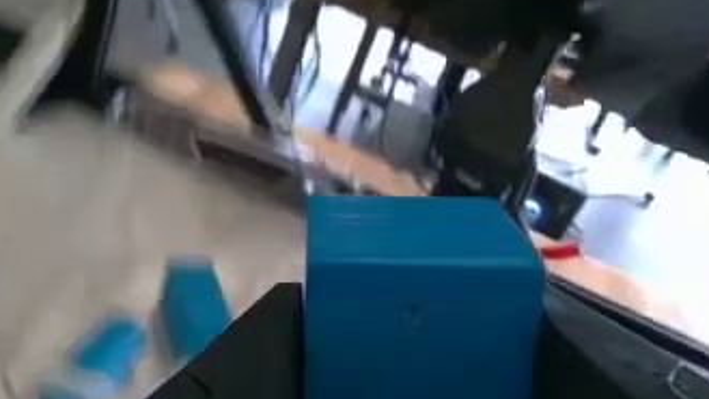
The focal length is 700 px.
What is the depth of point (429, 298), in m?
0.085
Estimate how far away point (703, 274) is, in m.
3.028
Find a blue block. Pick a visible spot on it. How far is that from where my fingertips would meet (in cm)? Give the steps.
Where the fingertips would meet: at (424, 318), depth ~ 10.9 cm
Blue block: at (425, 262), depth ~ 8.4 cm
Forward = object depth - fingertip depth = 8.4 - 10.9 = -2.5 cm
Right of the fingertips ~ -0.2 cm
Down from the fingertips ~ -1.1 cm
Straight-line distance = sqrt(forward**2 + right**2 + down**2) = sqrt((-2.5)**2 + (-0.2)**2 + (-1.1)**2) = 2.7 cm
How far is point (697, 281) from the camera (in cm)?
294.7
